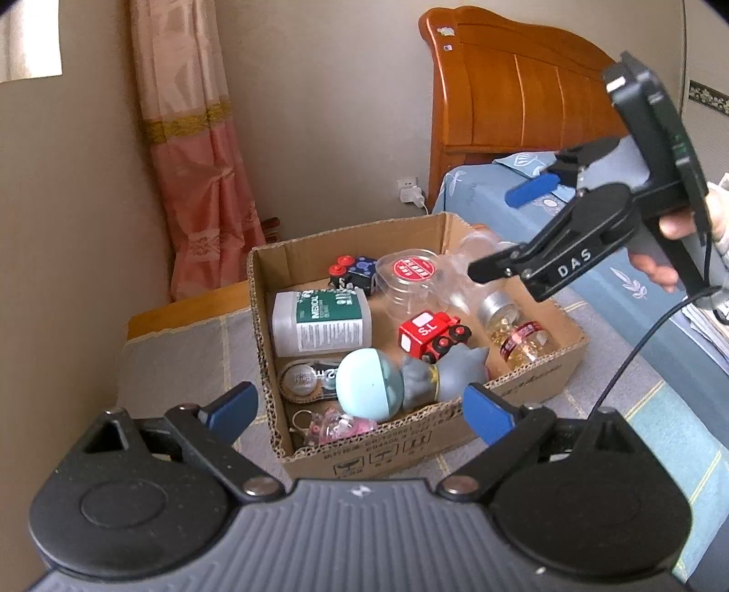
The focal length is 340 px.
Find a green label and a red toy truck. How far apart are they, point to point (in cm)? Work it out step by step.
Green label: pixel (315, 305), depth: about 29.3 cm
Red toy truck: pixel (428, 334), depth: about 28.3 cm
Difference in the image plane: about 10.0 cm
Depth difference = 29.3 - 28.3 = 1.0 cm
Total distance = sqrt(difference in the image plane^2 + depth difference^2) = sqrt(10.0^2 + 1.0^2) = 10.0 cm
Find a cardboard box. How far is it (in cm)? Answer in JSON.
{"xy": [297, 264], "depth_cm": 38.2}
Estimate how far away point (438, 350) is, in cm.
27.3
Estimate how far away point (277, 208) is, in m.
1.18
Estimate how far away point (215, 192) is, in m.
0.76
